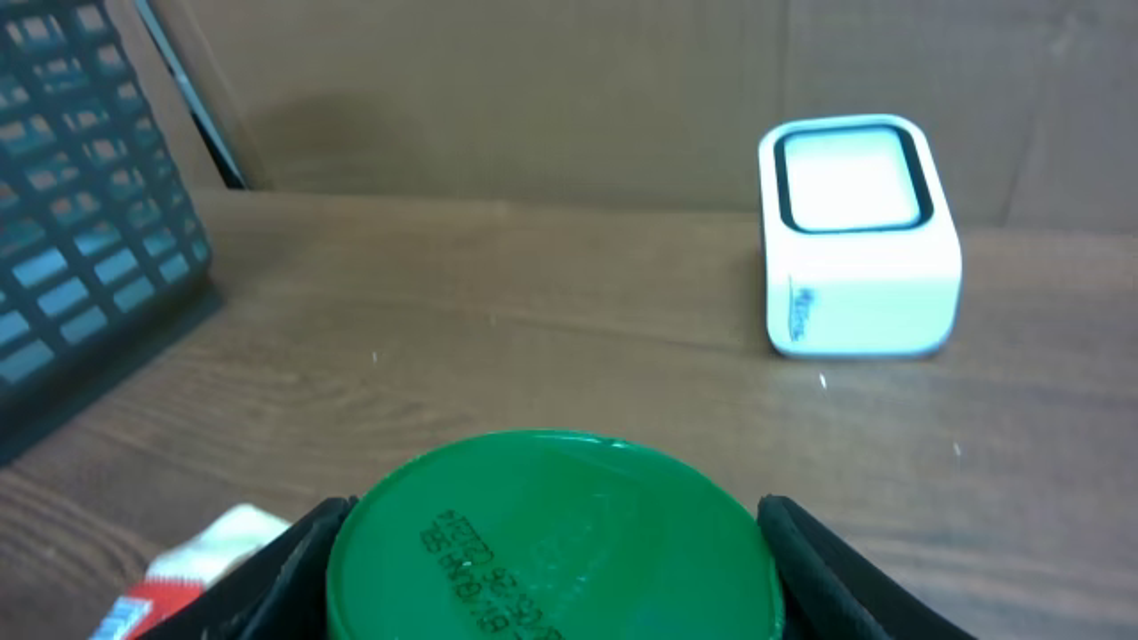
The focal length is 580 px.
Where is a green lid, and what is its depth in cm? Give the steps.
Position in the image: (539, 534)
Endpoints: (340, 536), (760, 536)
Size in the image = 760 - 340 = 420 px
Real size ≈ 5.7 cm
Depth = focal length × real size / size in the image = 580 × 5.7 / 420 = 7.9 cm
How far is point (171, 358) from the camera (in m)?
0.428
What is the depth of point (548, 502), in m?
0.082
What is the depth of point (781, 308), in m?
0.295
